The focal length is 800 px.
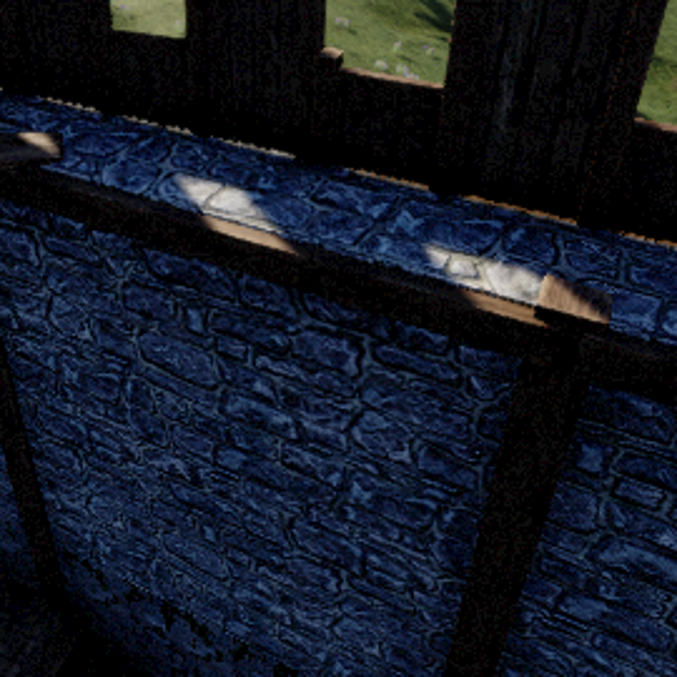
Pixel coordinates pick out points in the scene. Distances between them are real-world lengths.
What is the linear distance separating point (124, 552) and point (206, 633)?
1374 mm

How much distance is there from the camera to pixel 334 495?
291 inches

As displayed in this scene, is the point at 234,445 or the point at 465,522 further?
the point at 234,445

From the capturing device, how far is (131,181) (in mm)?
5979

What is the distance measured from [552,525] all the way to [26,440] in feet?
18.5

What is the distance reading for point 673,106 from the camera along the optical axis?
38.6 metres

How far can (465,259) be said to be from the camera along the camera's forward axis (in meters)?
5.55

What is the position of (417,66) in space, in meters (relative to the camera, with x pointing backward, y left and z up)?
(-34.66, -3.33, 11.97)

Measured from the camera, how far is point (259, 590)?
902 centimetres

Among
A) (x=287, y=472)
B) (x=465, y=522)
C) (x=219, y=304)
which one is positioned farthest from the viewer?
(x=287, y=472)

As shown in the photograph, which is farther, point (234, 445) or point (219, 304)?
point (234, 445)

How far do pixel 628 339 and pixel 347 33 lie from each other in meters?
34.0

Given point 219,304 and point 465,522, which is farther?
point 465,522

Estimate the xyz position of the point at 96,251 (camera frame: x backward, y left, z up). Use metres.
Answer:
(-6.50, 2.05, 0.73)

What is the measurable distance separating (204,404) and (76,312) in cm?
144

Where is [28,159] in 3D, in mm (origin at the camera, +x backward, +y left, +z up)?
(-5896, 2454, 1405)

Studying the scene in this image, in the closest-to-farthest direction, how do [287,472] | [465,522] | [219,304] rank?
[219,304]
[465,522]
[287,472]

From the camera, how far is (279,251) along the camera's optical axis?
5579mm

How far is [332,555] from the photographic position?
8018 mm

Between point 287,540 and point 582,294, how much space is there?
163 inches

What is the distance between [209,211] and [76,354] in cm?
266

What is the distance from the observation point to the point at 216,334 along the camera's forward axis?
6.61 m

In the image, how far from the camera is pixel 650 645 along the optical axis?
7.03 m
